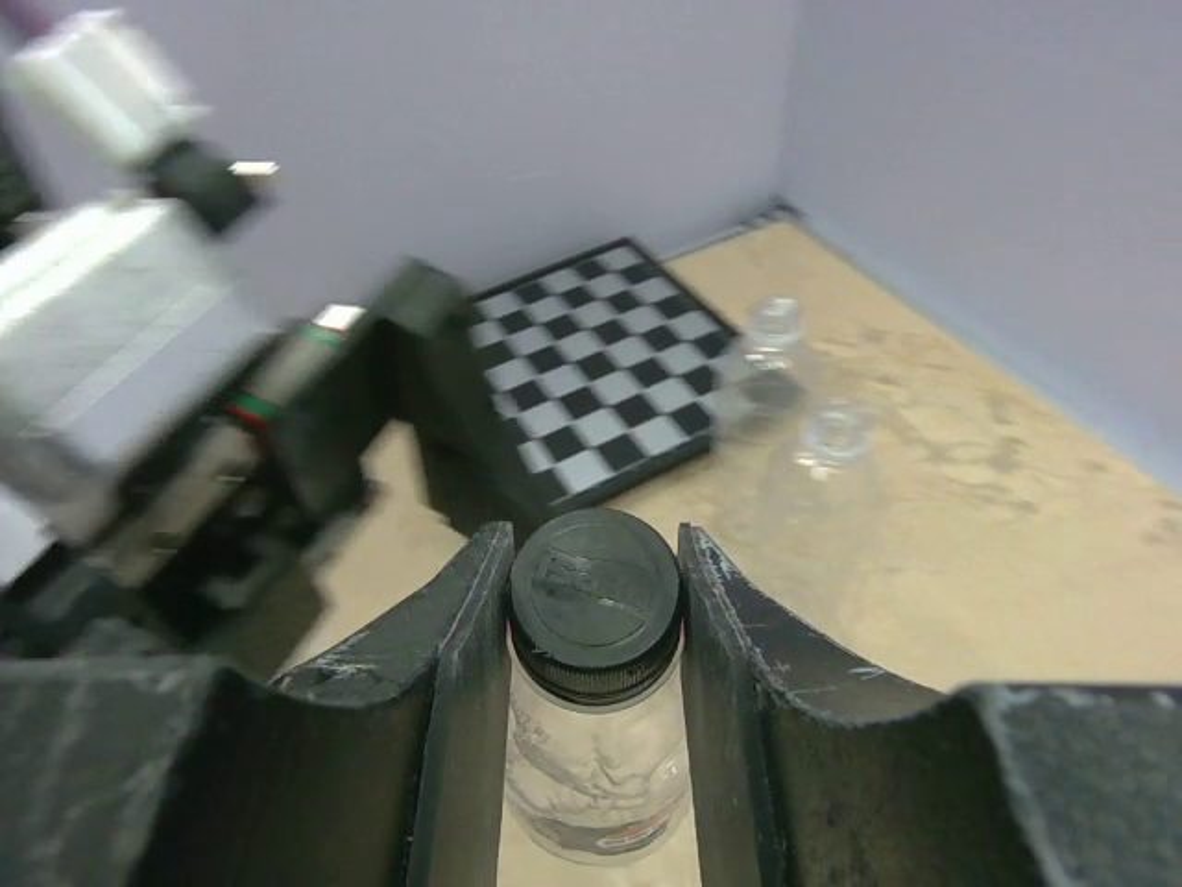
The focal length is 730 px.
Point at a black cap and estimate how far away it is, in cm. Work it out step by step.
Position in the image: (597, 583)
Opposite edges: (595, 510), (595, 704)
Span in pixels = 704 - 510 = 194 px
Actual span: about 3.2 cm
Depth = focal length * actual span / span in pixels = 730 * 3.2 / 194 = 12.0 cm
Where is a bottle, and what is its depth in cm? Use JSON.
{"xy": [597, 758], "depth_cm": 13.3}
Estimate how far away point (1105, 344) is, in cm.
60.8
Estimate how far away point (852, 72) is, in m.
0.740
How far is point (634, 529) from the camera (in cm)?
12.5
